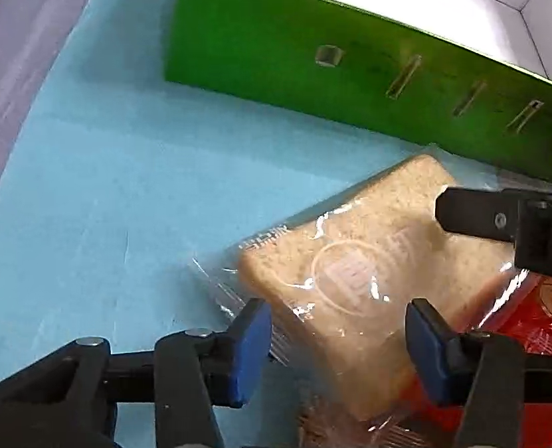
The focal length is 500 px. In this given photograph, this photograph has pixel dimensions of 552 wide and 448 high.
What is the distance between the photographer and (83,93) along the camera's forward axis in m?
0.219

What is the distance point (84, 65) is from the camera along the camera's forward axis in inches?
8.92

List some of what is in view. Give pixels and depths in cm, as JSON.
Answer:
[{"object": "blue table cover", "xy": [91, 184], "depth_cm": 20.0}, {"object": "wrapped bread loaf", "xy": [370, 277], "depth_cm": 16.9}, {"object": "empty green box", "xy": [403, 77], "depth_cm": 22.1}]

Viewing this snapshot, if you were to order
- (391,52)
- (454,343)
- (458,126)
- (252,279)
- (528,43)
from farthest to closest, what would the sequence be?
(528,43)
(458,126)
(391,52)
(252,279)
(454,343)

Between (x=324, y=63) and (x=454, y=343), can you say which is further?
(x=324, y=63)

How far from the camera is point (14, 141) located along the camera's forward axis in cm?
19.7

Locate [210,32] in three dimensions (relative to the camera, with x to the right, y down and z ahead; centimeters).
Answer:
(-3.0, -8.3, 20.7)

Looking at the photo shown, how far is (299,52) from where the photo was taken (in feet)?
0.703

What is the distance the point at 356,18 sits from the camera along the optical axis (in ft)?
0.638

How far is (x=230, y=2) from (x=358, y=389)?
0.513 feet

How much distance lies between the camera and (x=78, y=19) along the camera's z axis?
240mm

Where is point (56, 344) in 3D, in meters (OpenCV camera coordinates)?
(-0.081, 0.044, 0.166)

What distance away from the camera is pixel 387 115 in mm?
245

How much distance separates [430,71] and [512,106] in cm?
5.1

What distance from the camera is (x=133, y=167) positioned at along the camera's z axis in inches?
8.22

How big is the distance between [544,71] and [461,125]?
16.9cm

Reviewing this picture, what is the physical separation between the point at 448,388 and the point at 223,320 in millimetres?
108

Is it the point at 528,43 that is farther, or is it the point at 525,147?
the point at 528,43
